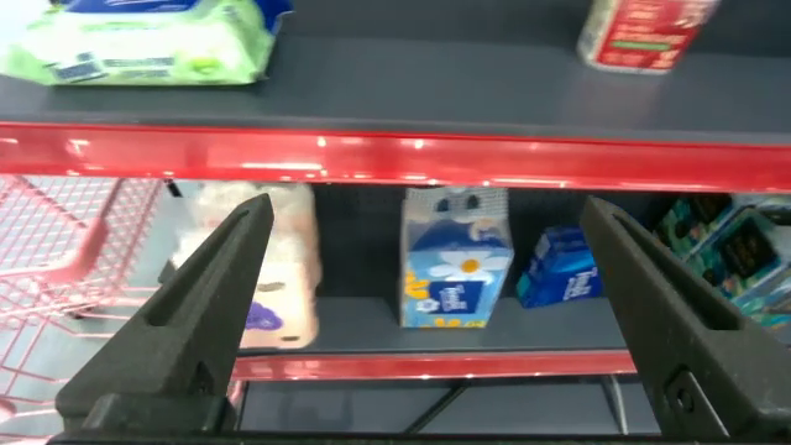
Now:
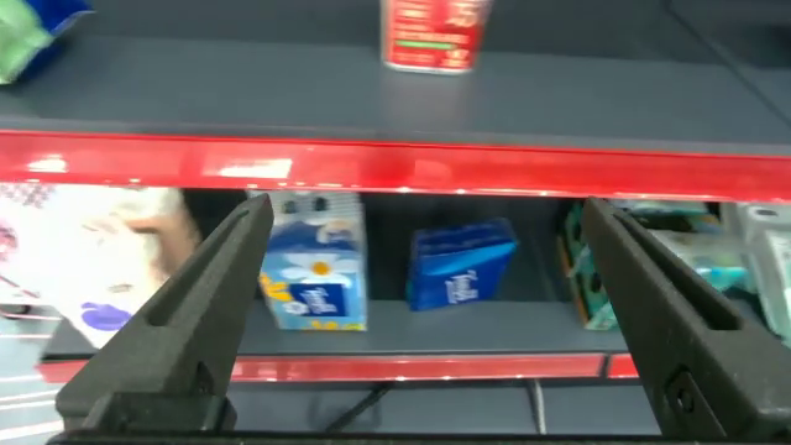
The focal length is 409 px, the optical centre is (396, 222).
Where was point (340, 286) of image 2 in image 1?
[481, 283]
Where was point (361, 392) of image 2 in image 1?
[439, 390]
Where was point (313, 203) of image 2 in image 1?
[466, 201]
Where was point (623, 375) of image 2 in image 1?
hidden
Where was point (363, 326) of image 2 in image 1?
[484, 324]
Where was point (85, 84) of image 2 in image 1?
[313, 82]
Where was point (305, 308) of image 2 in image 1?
[437, 305]
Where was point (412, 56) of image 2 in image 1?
[623, 57]
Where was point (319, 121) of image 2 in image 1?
[561, 119]
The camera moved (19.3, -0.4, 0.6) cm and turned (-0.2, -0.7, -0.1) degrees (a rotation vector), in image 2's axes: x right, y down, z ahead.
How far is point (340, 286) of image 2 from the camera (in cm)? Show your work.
Same point in image 1: (481, 283)
Lens distortion: small
With the camera's turn undone = (481, 283) rotated by (0.2, 0.7, 0.1) degrees = (486, 282)
Parallax in x = 486 - 340 = 146 px
Pixels from centre = 486 - 396 = 90 px
Depth = (focal length · move right - pixels from centre · move ahead) / parallax = (409 · 19.3 - 90 · 0.6) / 146 = (7893.7 - 54) / 146 = 7839.7 / 146 = 53.7 cm
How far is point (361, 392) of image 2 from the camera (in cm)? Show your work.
Same point in image 1: (439, 390)
Lens distortion: small
With the camera's turn undone = (439, 390) rotated by (0.2, 0.7, 0.1) degrees = (444, 389)
Parallax in x = 444 - 361 = 83 px
Pixels from centre = 444 - 396 = 48 px
Depth = (focal length · move right - pixels from centre · move ahead) / parallax = (409 · 19.3 - 48 · 0.6) / 83 = (7893.7 - 28.8) / 83 = 7864.9 / 83 = 94.8 cm
